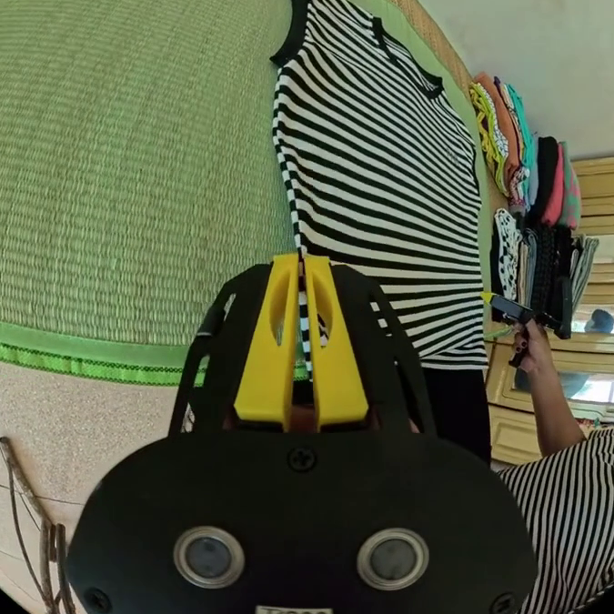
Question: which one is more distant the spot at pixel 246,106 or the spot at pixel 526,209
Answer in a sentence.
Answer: The spot at pixel 526,209 is further away.

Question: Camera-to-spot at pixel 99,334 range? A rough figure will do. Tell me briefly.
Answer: Maybe 12 cm.

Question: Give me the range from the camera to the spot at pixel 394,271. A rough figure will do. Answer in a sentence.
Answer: It's 28 cm away.

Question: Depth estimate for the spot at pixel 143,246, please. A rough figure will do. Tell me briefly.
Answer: 13 cm from the camera.

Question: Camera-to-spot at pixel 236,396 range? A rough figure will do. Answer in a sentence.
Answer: The depth is 7 cm.

